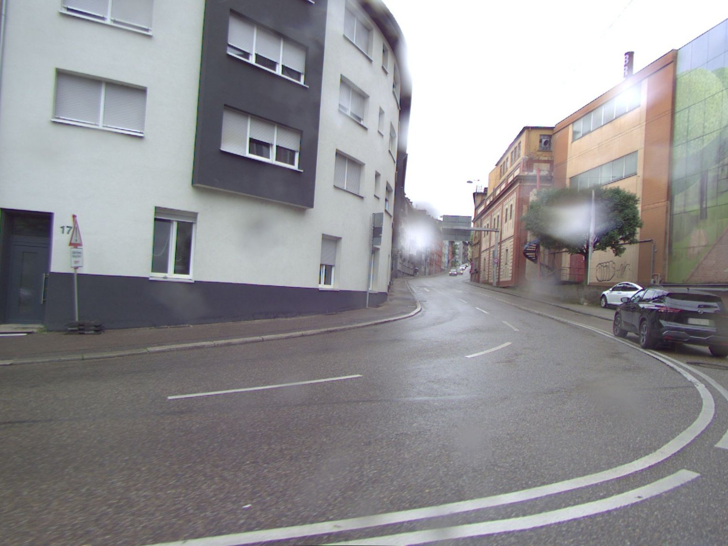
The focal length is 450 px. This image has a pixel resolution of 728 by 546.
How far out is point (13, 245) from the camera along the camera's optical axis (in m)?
11.6

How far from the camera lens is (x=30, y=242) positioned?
38.4 ft

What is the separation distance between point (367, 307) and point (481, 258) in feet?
168

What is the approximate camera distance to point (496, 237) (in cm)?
5560

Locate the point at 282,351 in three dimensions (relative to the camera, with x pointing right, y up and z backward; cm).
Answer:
(-283, -258, -1536)

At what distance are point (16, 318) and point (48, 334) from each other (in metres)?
1.72

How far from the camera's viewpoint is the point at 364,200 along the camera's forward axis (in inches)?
766

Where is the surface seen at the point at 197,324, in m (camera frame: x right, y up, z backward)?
(-4.79, -1.42, -12.69)

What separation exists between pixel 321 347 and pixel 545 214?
70.8ft

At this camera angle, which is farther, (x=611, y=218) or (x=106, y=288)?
(x=611, y=218)

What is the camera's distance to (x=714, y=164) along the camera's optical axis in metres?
28.7

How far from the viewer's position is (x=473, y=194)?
254 ft

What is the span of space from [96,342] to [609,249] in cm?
3819

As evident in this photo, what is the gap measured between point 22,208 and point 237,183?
5.69m

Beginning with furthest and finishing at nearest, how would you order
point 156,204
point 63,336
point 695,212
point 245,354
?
point 695,212, point 245,354, point 156,204, point 63,336

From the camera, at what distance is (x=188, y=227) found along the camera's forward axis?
13.8m

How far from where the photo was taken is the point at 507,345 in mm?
10394

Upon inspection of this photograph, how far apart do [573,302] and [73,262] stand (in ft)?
87.0

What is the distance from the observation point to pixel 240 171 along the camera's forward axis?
45.6 feet

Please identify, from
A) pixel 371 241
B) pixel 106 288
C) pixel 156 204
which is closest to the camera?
pixel 106 288

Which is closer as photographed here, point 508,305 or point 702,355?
point 702,355

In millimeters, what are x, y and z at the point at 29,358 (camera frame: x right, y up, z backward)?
(-6637, -1632, -8619)

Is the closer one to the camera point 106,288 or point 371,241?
point 106,288
